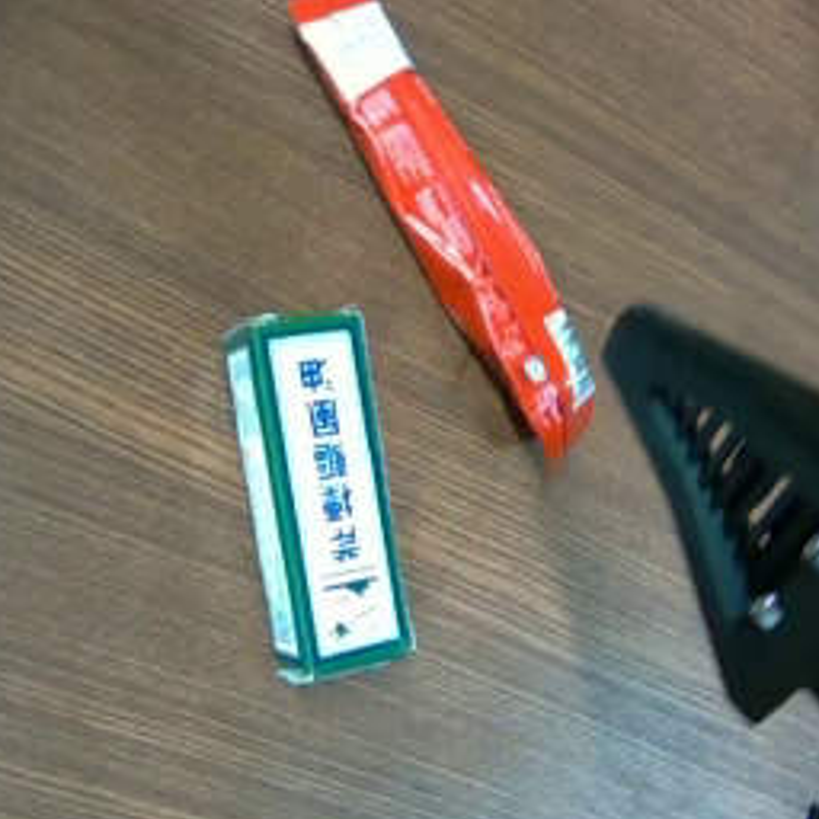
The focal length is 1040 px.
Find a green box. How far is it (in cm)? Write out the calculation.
Pixel: (299, 363)
Edges: (290, 317), (348, 671)
Span in pixels = √((348 − 290)² + (671 − 317)²) = 359 px
True span ≈ 9.3 cm
Distance = focal length × true span ÷ span in pixels = 1040 × 9.3 ÷ 359 = 26.9 cm
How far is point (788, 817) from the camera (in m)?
0.354
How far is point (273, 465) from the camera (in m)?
0.269
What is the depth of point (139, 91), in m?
0.288
